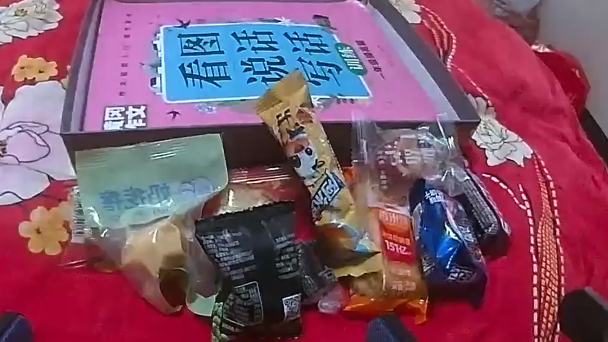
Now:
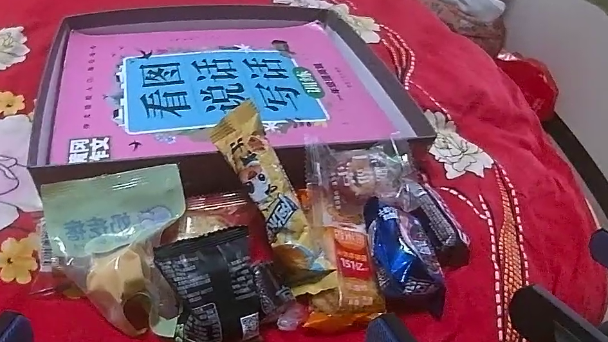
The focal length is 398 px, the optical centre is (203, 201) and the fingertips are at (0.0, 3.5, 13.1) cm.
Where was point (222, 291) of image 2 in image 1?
[266, 269]
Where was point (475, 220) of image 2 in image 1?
[515, 210]
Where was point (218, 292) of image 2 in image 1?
[261, 270]
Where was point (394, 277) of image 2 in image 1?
[439, 262]
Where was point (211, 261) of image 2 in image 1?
[255, 236]
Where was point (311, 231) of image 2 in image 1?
[356, 210]
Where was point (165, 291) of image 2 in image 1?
[204, 267]
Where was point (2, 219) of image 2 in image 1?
[32, 187]
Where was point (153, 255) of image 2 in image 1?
[194, 228]
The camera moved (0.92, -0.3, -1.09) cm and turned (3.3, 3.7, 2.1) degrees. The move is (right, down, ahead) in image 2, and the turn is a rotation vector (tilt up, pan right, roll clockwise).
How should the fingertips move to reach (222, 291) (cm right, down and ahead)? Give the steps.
In image 1: (266, 269)
Lens distortion: small
Corrected for the turn = (266, 269) rotated by (-3.3, -3.7, -2.1) degrees = (243, 290)
Shift in x = 243 - 222 = 21 px
Pixels from centre = 243 - 203 = 40 px
Depth = (focal length × move right - pixels from centre × move ahead) / shift = (398 × 0.92 - 40 × (-1.09)) / 21 = (366.16 - (-43.6)) / 21 = 409.76 / 21 = 19.5 cm
Right of the camera = (x - centre x) × depth / focal length = (222 - 203) × 19.5 / 398 = 0.9 cm
Down from the camera = (y - centre y) × depth / focal length = (291 - 201) × 19.5 / 398 = 4.4 cm
Offset = (right, down, depth) - fingertips = (0.9, 4.4, 19.5) - (0.0, 3.5, 13.1) = (0.9, 0.9, 6.4) cm
If I closed now, would that point be between the fingertips? no
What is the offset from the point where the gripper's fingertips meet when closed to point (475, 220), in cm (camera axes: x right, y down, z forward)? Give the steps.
In image 1: (515, 210)
Lens distortion: too large to triangulate
Estimated depth ≈ 26.0 cm
Right of the camera ≈ 21.5 cm
Down from the camera ≈ 1.5 cm
Offset = (right, down, depth) - fingertips = (21.5, 1.5, 26.0) - (0.0, 3.5, 13.1) = (21.5, -2.0, 12.9) cm
If I closed now, would that point be between the fingertips? no
